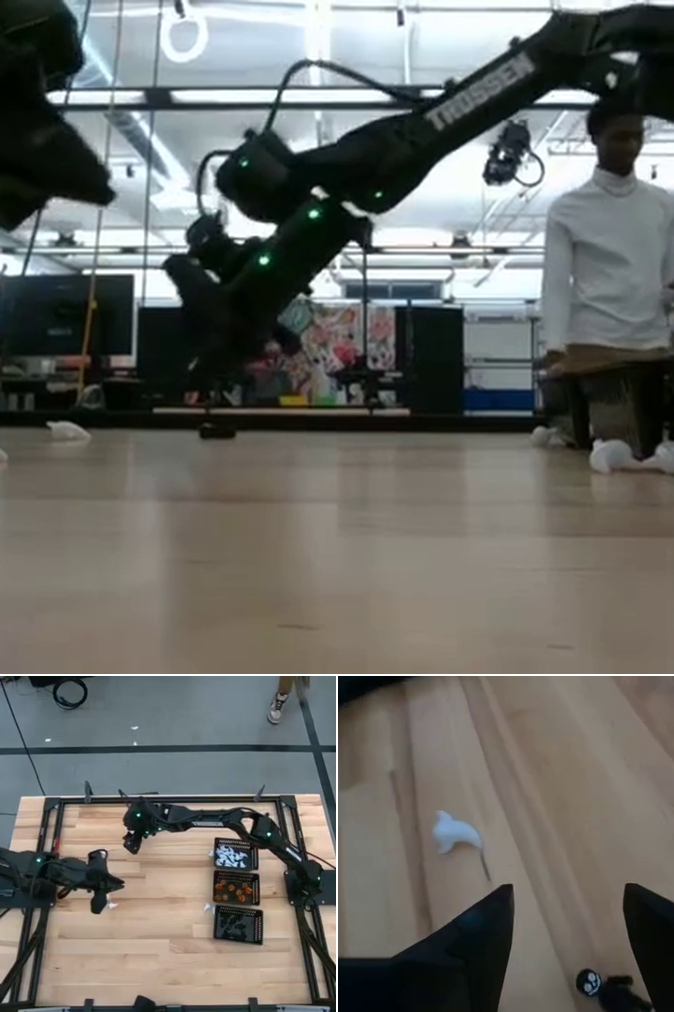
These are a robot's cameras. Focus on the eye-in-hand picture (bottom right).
(1) Are the gripper fingertips closer than 50 mm to the white trinket at (455, 833)? Write 1 for yes and 0 for no.
Solution: 0
(2) Tool frame: the small black skull trinket at (597, 982)'s up/down offset from the tool axis?
Solution: 56 mm down.
(3) From the fingertips, how far forward (along the gripper axis) is the small black skull trinket at (597, 982)?
Solution: 16 mm.
(4) How much do the fingers need to go left or right to get in line with the small black skull trinket at (597, 982)?
Solution: 18 mm to the right.
